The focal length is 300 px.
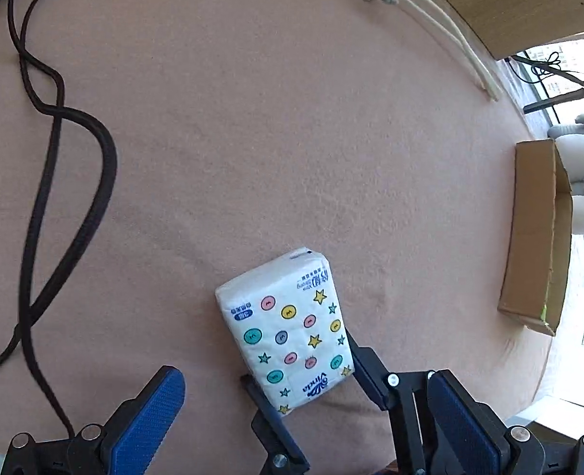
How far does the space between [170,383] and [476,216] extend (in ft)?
0.94

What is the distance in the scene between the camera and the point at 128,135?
0.12m

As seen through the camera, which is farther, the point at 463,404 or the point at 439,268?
the point at 439,268

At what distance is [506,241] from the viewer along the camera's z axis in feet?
0.97

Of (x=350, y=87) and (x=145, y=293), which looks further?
(x=350, y=87)

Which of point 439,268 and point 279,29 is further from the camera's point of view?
point 439,268

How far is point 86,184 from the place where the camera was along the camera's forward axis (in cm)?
10.9

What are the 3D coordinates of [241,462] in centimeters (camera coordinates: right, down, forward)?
(-3.2, 13.0, 13.6)

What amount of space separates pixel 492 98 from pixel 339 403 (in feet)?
1.32

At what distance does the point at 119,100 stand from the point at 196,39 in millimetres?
54

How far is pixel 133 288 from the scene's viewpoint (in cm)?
11.8

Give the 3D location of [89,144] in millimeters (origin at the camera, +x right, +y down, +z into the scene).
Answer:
(-93, -46, 109)

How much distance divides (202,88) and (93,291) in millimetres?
110

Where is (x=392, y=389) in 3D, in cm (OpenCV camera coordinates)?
(5.3, 7.9, 13.5)

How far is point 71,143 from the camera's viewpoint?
0.10m

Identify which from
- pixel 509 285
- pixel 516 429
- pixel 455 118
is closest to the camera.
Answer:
pixel 516 429

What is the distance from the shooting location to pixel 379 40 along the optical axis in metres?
0.20

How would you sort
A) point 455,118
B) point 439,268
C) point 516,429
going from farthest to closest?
point 455,118, point 439,268, point 516,429

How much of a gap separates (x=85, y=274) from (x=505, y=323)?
429 millimetres

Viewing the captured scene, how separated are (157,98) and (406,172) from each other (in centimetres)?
16.8

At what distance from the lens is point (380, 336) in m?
0.19

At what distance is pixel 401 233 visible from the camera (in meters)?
0.20

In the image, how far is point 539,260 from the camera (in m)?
0.28
